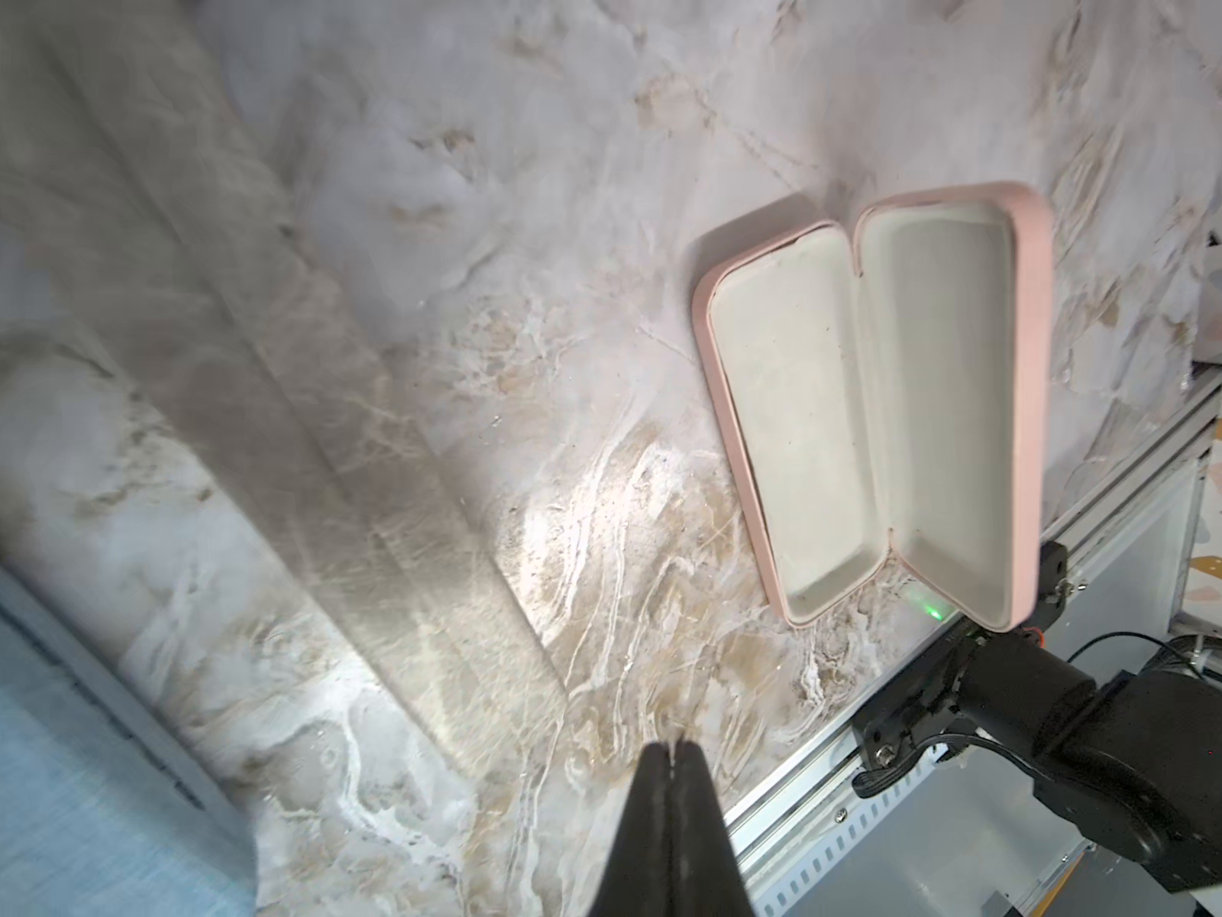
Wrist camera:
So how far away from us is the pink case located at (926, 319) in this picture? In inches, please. 7.3 in
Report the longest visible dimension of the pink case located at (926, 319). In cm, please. 17.0 cm
